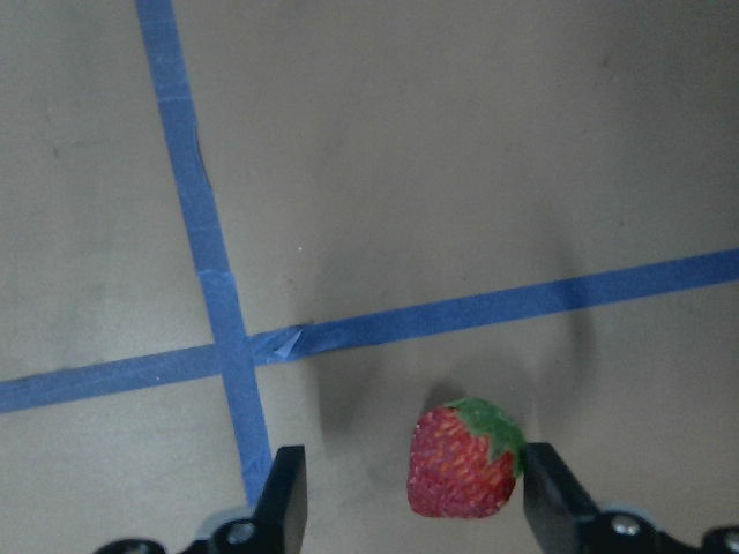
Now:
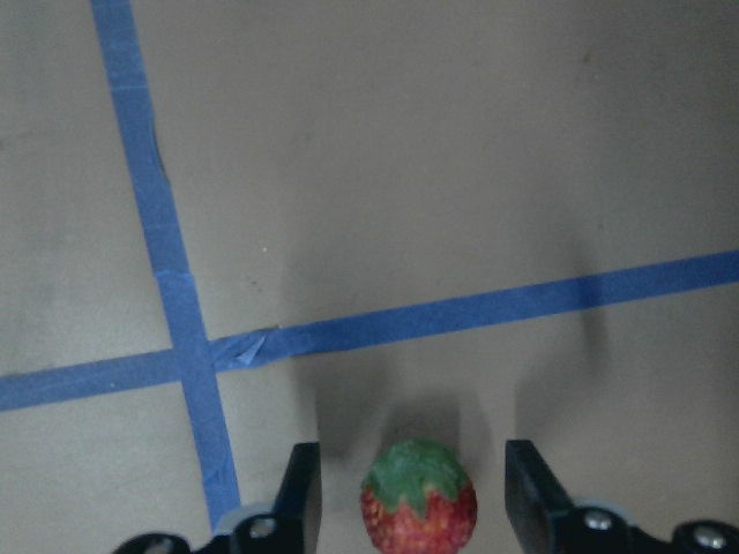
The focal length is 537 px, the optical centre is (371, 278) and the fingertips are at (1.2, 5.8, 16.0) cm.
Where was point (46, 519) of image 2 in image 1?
[95, 507]
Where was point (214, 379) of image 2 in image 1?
[252, 372]
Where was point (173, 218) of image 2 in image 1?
[215, 220]
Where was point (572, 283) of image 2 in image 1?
[590, 279]
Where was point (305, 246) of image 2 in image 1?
[338, 246]
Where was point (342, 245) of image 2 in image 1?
[372, 244]
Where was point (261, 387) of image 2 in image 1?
[296, 380]
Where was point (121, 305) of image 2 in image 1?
[167, 302]
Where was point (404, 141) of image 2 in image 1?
[431, 145]
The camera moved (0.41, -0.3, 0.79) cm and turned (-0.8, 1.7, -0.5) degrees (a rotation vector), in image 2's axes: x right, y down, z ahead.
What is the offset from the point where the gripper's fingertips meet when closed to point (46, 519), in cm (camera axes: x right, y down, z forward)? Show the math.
Match in image 1: (95, 507)
Lens distortion: small
With the camera's turn undone = (95, 507) rotated by (0.8, -1.7, 0.5) degrees = (74, 499)
Shift in x = 74 - 46 = 28 px
Pixels from centre = 74 - 371 = -297 px
Depth = (focal length * move right - pixels from centre * move ahead) / shift = (537 * 0.41 - (-297) * 0.79) / 28 = (220.17 - (-234.63)) / 28 = 454.8 / 28 = 16.2 cm
Right of the camera = (x - centre x) * depth / focal length = (46 - 371) * 16.2 / 537 = -9.8 cm
Down from the camera = (y - centre y) * depth / focal length = (519 - 278) * 16.2 / 537 = 7.3 cm
From the fingertips = (right, down, depth) - fingertips = (-9.8, 7.3, 16.2) - (1.2, 5.8, 16.0) = (-11.0, 1.5, 0.2) cm
Is that point where the fingertips would close? no
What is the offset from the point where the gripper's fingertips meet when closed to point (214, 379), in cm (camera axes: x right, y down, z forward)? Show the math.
Match in image 1: (252, 372)
Lens distortion: small
With the camera's turn undone = (252, 372) rotated by (0.8, -1.7, 0.5) degrees = (235, 364)
Shift in x = 235 - 214 = 21 px
Pixels from centre = 235 - 371 = -136 px
Depth = (focal length * move right - pixels from centre * move ahead) / shift = (537 * 0.41 - (-136) * 0.79) / 21 = (220.17 - (-107.44)) / 21 = 327.61 / 21 = 15.6 cm
Right of the camera = (x - centre x) * depth / focal length = (214 - 371) * 15.6 / 537 = -4.6 cm
Down from the camera = (y - centre y) * depth / focal length = (379 - 278) * 15.6 / 537 = 2.9 cm
From the fingertips = (right, down, depth) - fingertips = (-4.6, 2.9, 15.6) - (1.2, 5.8, 16.0) = (-5.8, -2.9, -0.4) cm
Is that point where the fingertips would close? no
